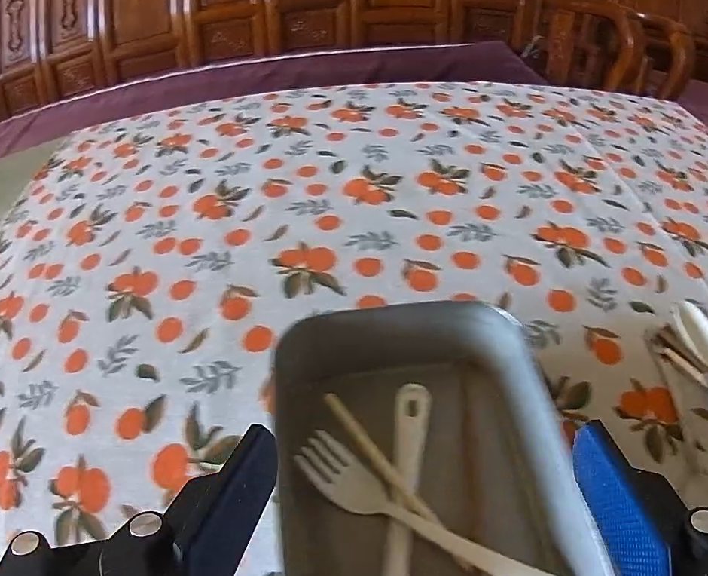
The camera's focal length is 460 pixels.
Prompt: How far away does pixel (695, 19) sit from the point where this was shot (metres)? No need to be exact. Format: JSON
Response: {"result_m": 1.01}

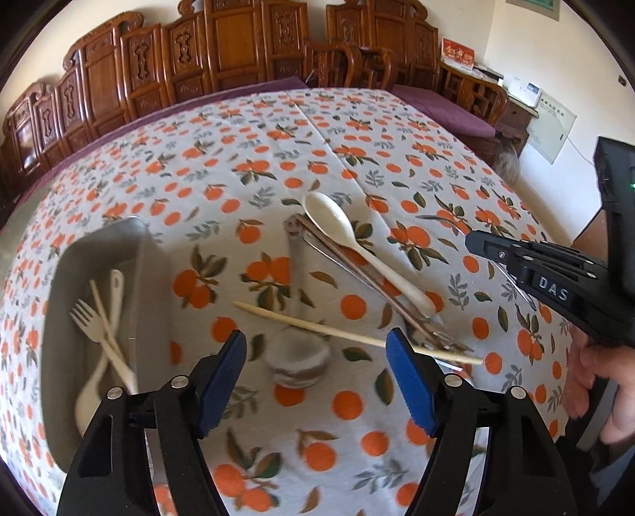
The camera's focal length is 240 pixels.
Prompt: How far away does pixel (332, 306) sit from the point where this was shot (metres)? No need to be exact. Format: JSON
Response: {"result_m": 0.19}

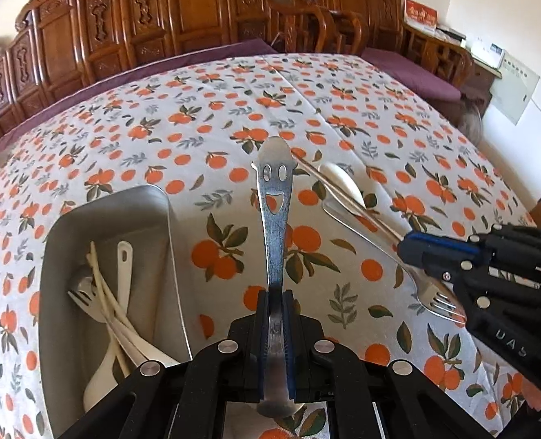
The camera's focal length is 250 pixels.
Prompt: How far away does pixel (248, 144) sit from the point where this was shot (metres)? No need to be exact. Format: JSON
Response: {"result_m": 0.30}

